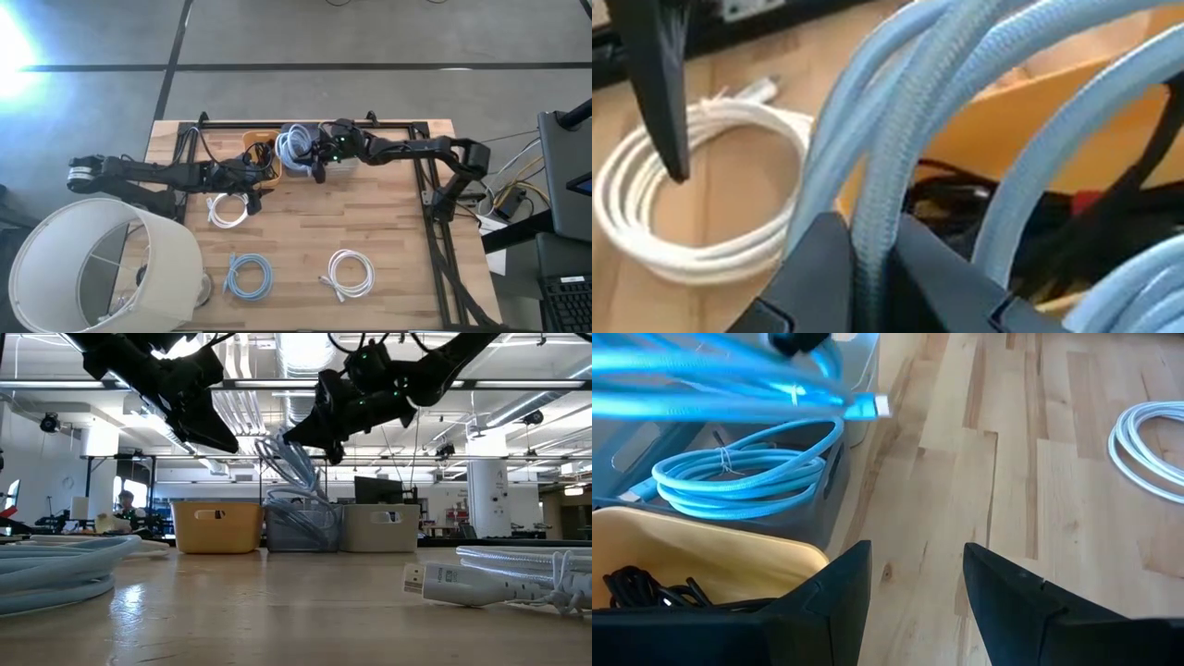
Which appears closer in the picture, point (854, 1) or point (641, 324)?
point (641, 324)

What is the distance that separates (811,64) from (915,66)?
0.39 metres

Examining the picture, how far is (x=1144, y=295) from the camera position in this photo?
19.8cm

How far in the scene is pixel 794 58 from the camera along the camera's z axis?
19.10 inches

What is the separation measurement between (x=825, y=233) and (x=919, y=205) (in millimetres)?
240

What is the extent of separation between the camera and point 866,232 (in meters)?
0.10

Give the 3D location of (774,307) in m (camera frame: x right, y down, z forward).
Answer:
(-0.013, 0.016, 0.074)

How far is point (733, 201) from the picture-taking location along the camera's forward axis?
0.39m

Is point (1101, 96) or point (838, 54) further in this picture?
point (838, 54)

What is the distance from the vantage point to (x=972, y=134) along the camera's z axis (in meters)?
0.33

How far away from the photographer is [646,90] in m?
0.18

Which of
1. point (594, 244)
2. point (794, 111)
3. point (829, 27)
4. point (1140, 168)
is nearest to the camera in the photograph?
point (1140, 168)

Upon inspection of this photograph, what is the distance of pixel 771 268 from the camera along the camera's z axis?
1.148 feet

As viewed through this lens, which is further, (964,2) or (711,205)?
(711,205)

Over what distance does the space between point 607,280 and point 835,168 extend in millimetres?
306

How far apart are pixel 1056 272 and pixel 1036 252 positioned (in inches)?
0.45

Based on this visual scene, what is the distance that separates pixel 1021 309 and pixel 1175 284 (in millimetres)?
138

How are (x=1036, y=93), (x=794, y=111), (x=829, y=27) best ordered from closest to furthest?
1. (x=1036, y=93)
2. (x=794, y=111)
3. (x=829, y=27)

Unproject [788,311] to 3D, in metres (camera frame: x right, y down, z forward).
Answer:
(-0.011, 0.016, 0.073)

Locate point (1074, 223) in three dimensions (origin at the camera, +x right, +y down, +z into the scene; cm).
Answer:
(7.5, 2.3, 28.1)

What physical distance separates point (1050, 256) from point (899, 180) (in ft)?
0.64

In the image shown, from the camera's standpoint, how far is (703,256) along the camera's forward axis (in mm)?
346

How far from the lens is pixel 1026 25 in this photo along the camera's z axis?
0.322 feet
